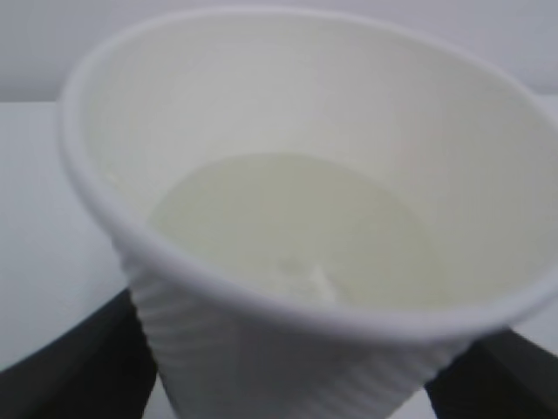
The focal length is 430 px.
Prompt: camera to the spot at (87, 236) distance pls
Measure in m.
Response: Approximately 0.196 metres.

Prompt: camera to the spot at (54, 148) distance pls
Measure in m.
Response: Approximately 0.241 metres.

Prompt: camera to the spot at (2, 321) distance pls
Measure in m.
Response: Approximately 0.159 metres.

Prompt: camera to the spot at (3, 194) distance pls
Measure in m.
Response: Approximately 0.209 metres.

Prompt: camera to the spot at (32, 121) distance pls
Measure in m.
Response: Approximately 0.258 metres.

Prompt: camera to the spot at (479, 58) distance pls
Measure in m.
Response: Approximately 0.367 metres.

